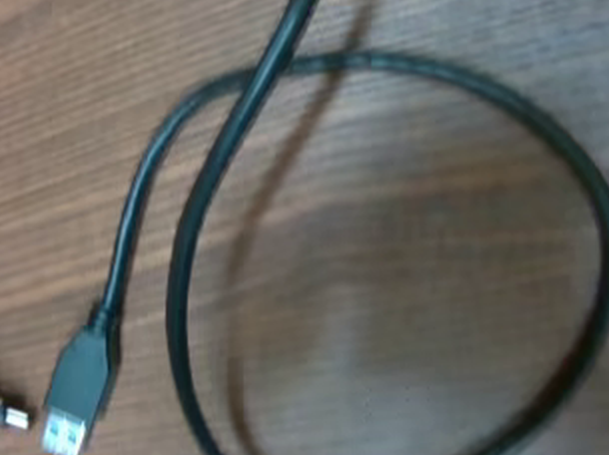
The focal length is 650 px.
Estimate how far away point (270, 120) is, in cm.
17.0
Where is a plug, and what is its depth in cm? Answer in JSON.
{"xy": [88, 364], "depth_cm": 18.5}
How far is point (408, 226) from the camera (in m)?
0.162
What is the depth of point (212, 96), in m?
0.173
